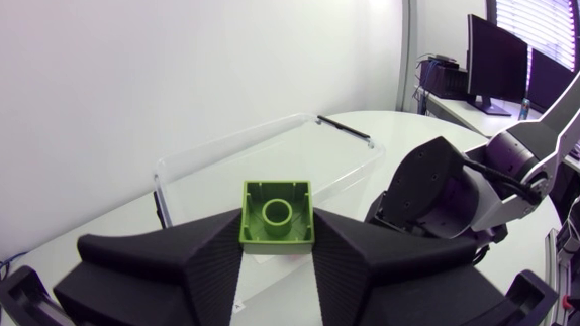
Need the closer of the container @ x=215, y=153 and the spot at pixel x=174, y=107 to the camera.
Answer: container @ x=215, y=153
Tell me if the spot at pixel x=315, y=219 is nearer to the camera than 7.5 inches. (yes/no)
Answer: yes
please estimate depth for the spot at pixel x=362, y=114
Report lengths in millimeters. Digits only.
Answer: 886
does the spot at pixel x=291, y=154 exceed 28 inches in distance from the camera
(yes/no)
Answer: no
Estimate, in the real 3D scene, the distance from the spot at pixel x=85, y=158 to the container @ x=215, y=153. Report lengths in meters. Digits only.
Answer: 0.338
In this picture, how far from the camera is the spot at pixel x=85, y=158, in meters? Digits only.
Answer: 0.356
